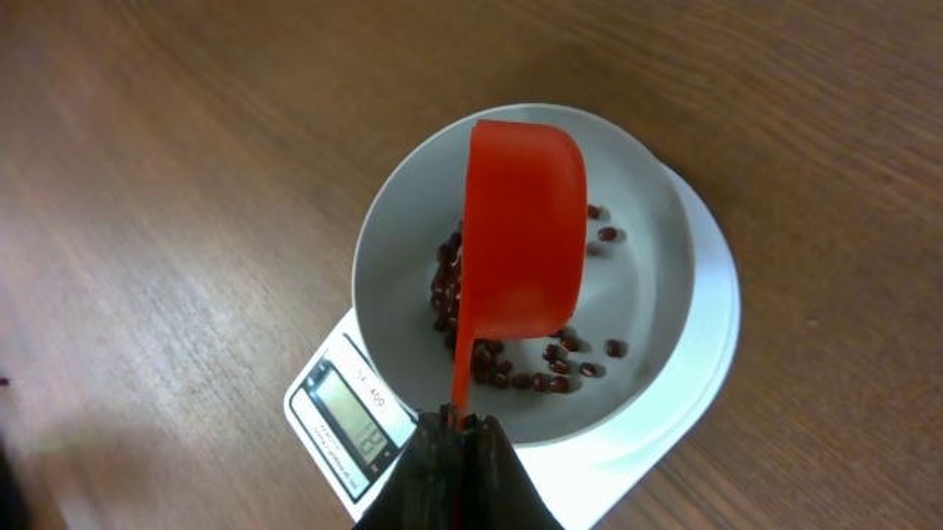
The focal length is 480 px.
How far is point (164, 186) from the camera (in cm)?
37.1
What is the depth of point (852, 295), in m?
0.199
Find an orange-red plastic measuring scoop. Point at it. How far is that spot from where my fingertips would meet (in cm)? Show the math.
Where the fingertips would meet: at (466, 440), depth: about 9.5 cm
Orange-red plastic measuring scoop: at (525, 186), depth: about 10.5 cm
Forward = object depth - fingertip depth = 10.5 - 9.5 = 1.0 cm
Right of the fingertips: about 1.3 cm
Down from the fingertips: about -5.2 cm
Distance = sqrt(forward^2 + right^2 + down^2) = sqrt(1.0^2 + 1.3^2 + (-5.2)^2) = 5.5 cm
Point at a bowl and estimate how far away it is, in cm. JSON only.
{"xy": [637, 286], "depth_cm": 18.8}
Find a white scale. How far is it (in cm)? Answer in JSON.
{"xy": [348, 418], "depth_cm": 24.6}
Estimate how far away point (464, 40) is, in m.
0.302
